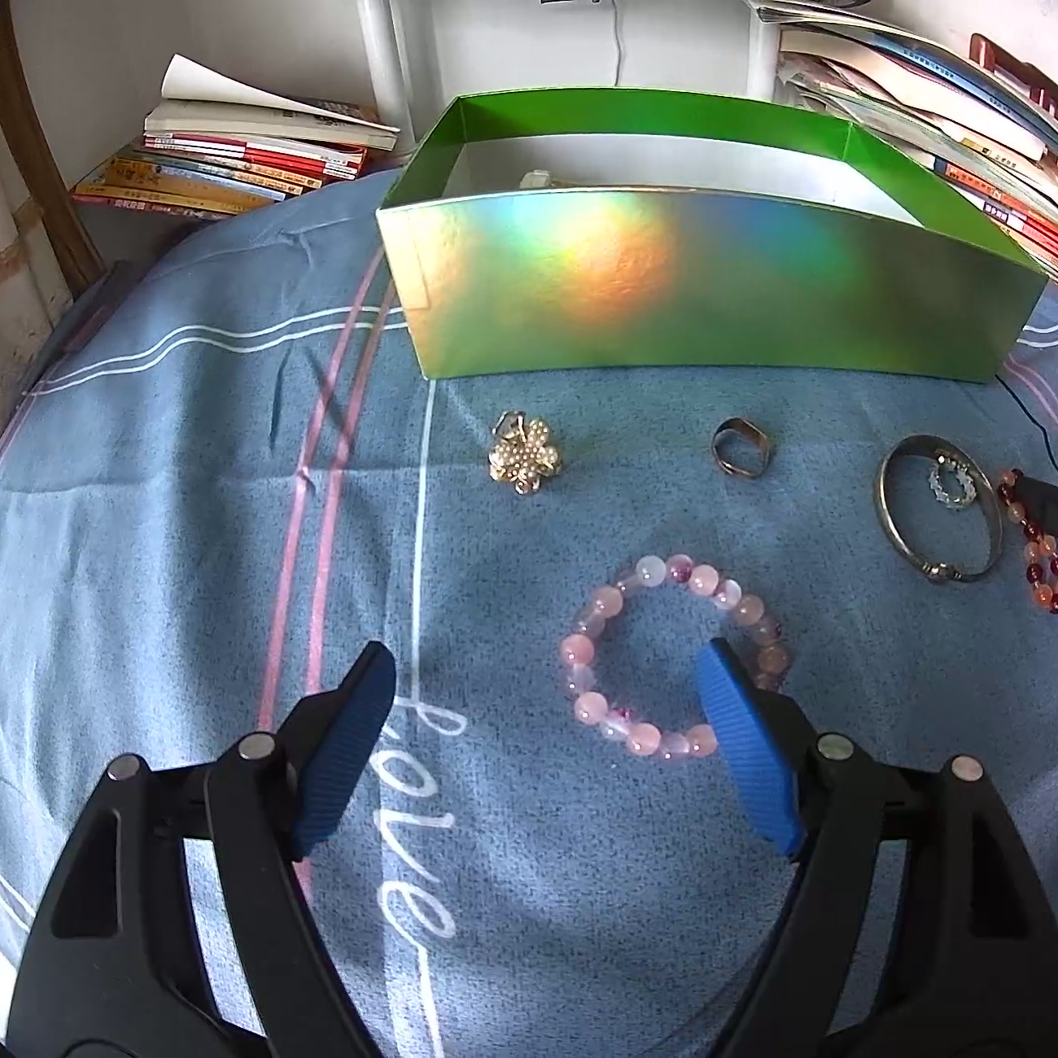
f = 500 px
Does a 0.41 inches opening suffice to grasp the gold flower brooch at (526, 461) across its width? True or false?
false
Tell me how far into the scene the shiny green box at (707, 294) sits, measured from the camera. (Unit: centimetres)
approx. 14.9 centimetres
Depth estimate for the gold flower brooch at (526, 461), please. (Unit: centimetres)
approx. 14.6 centimetres
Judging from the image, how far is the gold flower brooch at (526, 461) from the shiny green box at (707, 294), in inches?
approx. 3.3 inches
